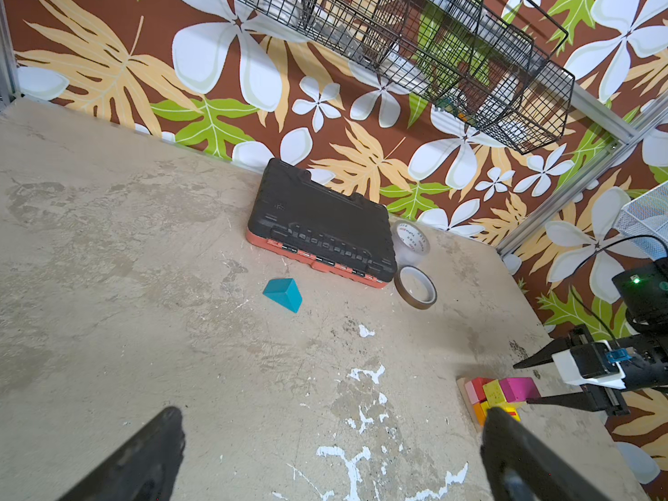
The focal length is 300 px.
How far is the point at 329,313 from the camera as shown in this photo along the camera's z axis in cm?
48.1

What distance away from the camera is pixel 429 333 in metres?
0.557

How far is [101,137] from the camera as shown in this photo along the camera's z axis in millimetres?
502

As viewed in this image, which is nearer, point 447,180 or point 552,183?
point 447,180

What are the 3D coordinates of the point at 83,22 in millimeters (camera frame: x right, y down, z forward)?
(-380, -323, 464)

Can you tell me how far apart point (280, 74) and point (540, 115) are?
546mm

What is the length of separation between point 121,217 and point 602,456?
2.930ft

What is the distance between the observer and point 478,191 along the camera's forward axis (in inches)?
31.95

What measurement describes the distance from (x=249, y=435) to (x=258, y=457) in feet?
0.075

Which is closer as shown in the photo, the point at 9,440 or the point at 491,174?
the point at 9,440

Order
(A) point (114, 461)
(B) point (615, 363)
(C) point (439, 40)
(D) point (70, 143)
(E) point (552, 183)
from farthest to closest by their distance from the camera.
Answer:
(E) point (552, 183) → (C) point (439, 40) → (D) point (70, 143) → (B) point (615, 363) → (A) point (114, 461)

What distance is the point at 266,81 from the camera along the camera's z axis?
557 mm

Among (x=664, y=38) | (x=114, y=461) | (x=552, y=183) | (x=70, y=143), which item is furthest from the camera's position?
(x=552, y=183)

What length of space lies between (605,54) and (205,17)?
745mm

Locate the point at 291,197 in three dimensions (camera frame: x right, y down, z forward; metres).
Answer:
(-0.073, -0.086, 0.530)

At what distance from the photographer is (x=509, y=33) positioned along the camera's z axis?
523 millimetres

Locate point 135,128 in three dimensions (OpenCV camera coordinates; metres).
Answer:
(-0.376, -0.216, 0.579)

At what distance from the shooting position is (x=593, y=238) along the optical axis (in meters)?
0.771

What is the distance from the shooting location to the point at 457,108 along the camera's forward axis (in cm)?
49.9

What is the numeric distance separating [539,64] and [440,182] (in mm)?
282

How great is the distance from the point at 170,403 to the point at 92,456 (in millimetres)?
68

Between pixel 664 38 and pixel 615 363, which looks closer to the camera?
pixel 615 363

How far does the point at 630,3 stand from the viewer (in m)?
0.545
